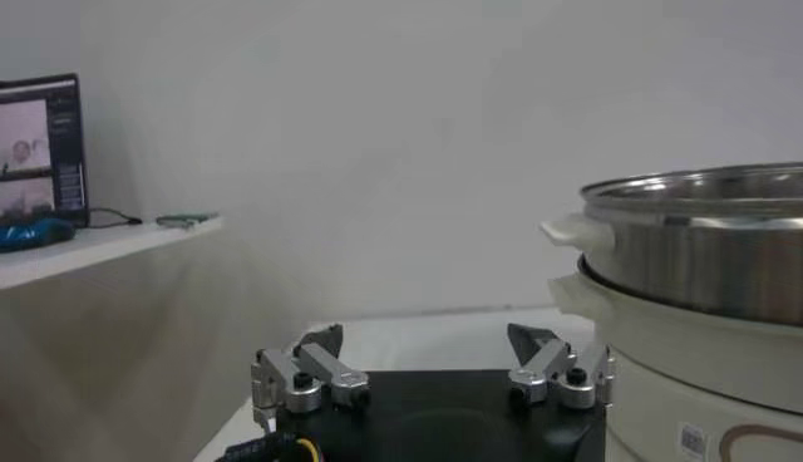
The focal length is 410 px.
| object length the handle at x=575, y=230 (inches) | 2.1 |
